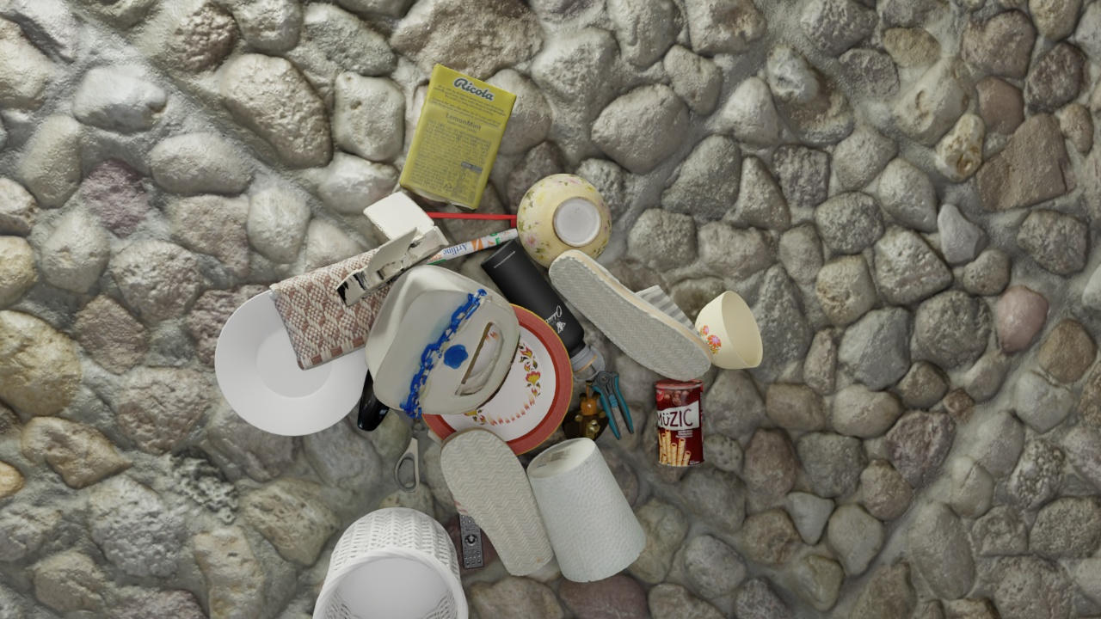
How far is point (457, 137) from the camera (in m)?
1.093
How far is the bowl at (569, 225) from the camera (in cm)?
113.1
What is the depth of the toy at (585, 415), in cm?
115.6
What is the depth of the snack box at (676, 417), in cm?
117.9
